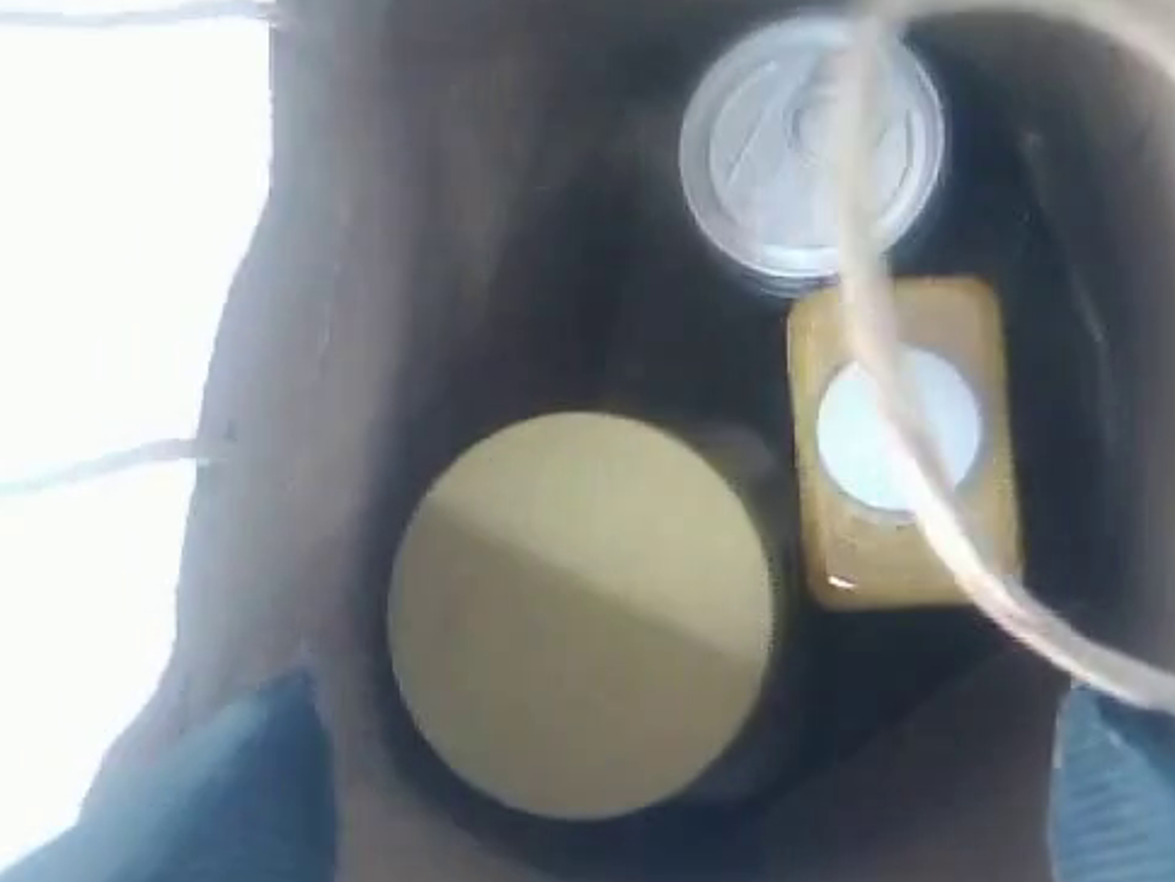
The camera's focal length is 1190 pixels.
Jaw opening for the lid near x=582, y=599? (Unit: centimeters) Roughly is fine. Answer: 9 centimeters
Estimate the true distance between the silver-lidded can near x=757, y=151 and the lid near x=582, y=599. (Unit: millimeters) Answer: 124 millimeters
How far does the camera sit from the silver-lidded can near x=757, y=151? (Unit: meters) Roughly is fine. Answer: 0.31 meters
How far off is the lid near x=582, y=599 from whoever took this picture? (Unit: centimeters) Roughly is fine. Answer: 27 centimeters
